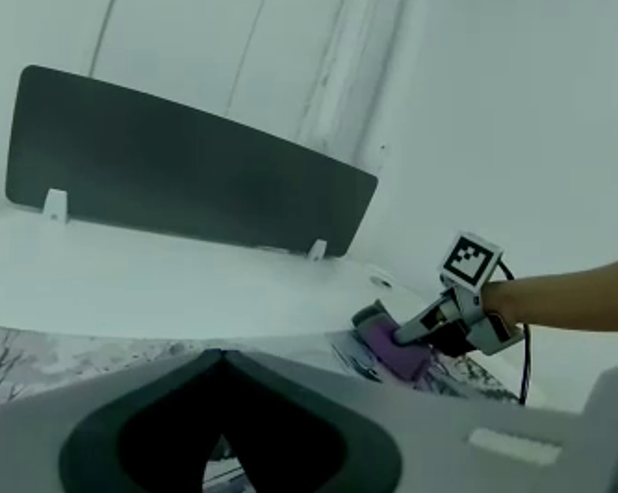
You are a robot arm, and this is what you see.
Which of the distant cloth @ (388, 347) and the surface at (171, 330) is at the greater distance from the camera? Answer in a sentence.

Between the distant cloth @ (388, 347) and the surface at (171, 330), the one lying at greater depth is the distant cloth @ (388, 347).

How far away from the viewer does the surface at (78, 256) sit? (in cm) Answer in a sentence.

The camera is separated from the surface at (78, 256) by 30.9cm.

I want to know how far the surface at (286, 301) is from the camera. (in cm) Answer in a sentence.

Relative to the camera, the surface at (286, 301) sits at a depth of 48.7cm.

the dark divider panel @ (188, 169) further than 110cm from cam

no

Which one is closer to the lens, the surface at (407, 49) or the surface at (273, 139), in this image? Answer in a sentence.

Out of the surface at (407, 49) and the surface at (273, 139), closest to the camera is the surface at (273, 139).

